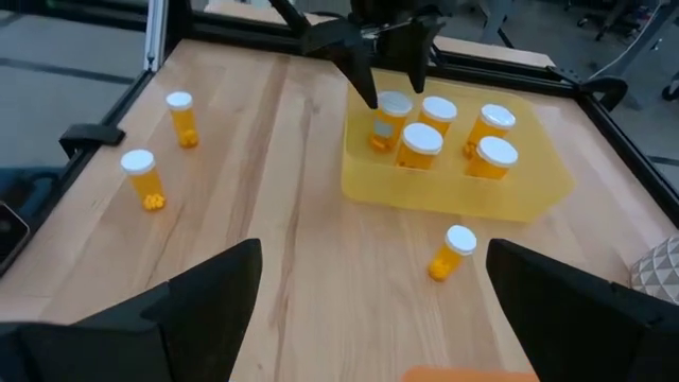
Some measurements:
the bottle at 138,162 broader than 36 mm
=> no
